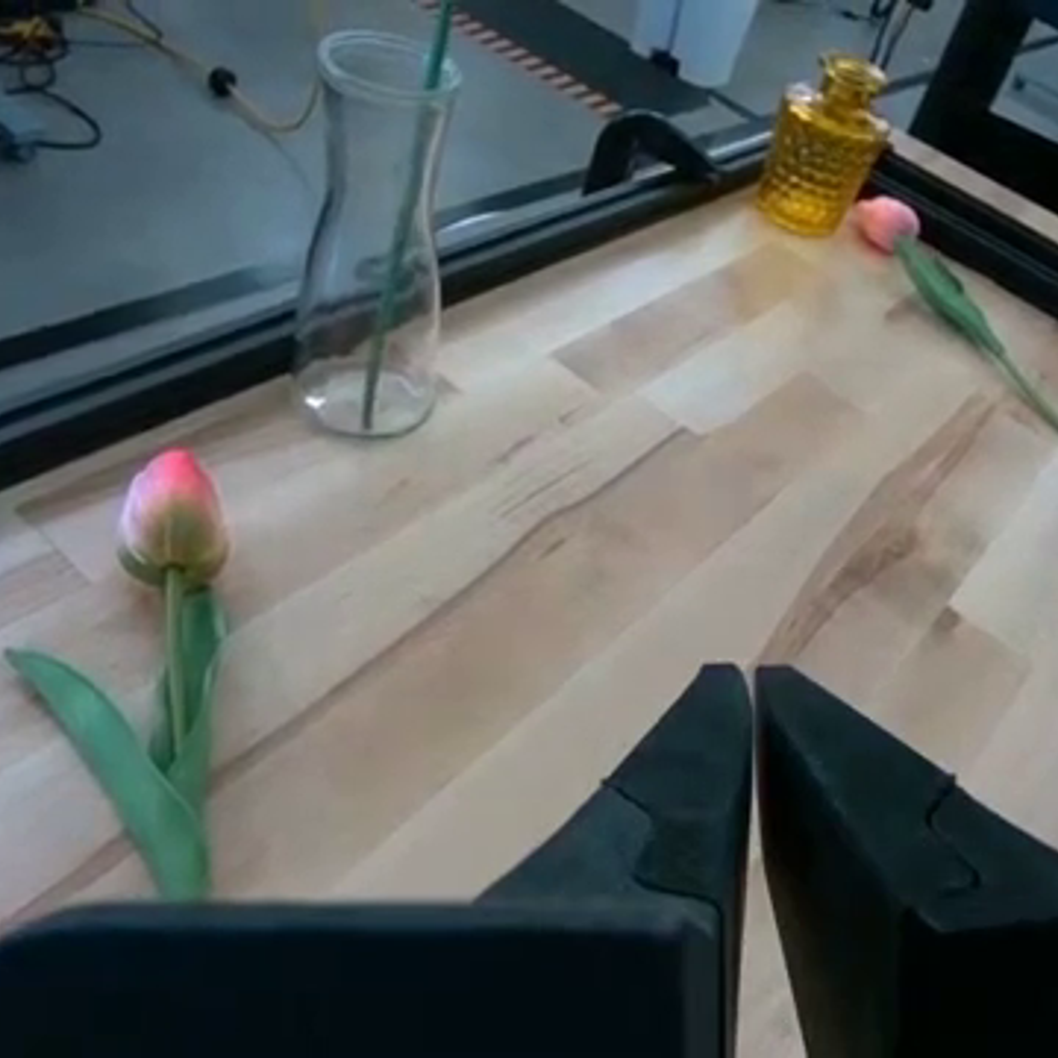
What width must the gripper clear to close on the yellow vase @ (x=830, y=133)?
2.6 in
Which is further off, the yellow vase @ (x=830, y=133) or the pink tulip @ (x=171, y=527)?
the yellow vase
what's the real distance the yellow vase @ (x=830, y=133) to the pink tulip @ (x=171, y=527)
18.1 in
